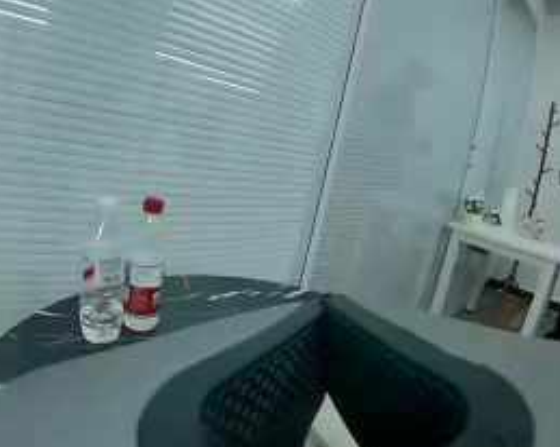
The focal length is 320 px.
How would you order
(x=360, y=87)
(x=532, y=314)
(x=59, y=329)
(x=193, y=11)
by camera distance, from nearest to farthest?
1. (x=59, y=329)
2. (x=193, y=11)
3. (x=360, y=87)
4. (x=532, y=314)

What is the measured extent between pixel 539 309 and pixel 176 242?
152.5 cm

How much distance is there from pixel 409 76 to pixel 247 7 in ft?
2.188

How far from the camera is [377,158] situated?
1045 mm

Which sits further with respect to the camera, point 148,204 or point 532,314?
point 532,314

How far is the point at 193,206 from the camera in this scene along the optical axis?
0.750 meters

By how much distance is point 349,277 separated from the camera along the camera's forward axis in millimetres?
1187

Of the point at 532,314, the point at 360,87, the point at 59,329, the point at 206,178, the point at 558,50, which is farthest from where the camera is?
the point at 558,50

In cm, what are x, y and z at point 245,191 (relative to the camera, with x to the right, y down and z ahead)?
(-8.7, -7.8, 81.4)

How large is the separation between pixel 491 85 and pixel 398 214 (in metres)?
1.018

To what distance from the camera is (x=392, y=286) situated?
142.5 cm

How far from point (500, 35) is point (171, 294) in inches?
78.66

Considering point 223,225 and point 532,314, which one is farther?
point 532,314

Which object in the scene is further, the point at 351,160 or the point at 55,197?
the point at 351,160

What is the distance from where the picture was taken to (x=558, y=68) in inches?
70.88

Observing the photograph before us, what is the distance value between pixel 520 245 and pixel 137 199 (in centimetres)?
156.4

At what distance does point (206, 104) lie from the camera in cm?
66.9

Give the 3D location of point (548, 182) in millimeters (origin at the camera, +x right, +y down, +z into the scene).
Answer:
(2042, -208, 2004)

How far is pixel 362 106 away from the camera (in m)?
0.915

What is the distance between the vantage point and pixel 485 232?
4.741ft

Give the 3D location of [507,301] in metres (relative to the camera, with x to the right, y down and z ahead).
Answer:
(1.763, 0.716, 2.287)

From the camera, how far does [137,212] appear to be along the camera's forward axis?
2.232ft

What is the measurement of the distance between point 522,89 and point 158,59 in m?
2.413
